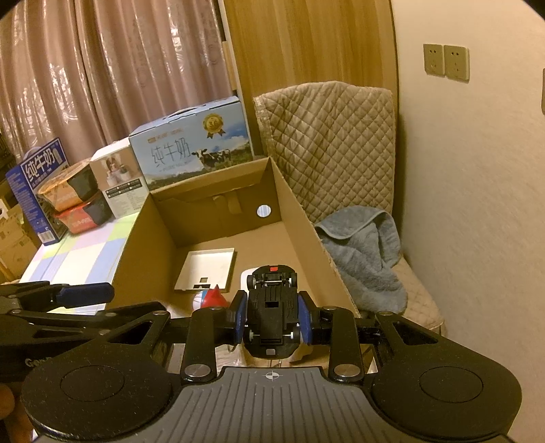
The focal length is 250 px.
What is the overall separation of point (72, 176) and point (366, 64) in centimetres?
87.4

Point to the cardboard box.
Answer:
[296,233]

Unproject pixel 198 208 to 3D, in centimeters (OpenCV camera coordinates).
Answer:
(-12.3, -4.7, 42.0)

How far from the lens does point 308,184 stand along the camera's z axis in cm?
73.7

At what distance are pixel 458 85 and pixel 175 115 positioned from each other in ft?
2.300

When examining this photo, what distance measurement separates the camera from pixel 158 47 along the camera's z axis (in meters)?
1.074

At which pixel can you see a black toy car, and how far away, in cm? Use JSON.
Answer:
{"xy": [271, 308], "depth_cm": 13.0}

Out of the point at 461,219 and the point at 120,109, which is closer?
the point at 461,219

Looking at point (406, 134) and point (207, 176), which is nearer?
point (207, 176)

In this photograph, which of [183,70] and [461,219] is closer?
[461,219]

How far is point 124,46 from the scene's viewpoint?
3.364 feet

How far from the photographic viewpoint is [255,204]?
0.441 metres

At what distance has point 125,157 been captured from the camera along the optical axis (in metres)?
0.525

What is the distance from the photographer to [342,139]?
68.5 centimetres

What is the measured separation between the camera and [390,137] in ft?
2.232

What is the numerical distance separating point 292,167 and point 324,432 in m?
0.708

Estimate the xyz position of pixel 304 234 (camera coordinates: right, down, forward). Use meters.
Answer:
(0.037, -0.002, 0.288)

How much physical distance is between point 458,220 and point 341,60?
0.566m

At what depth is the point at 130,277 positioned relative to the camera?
26.9cm
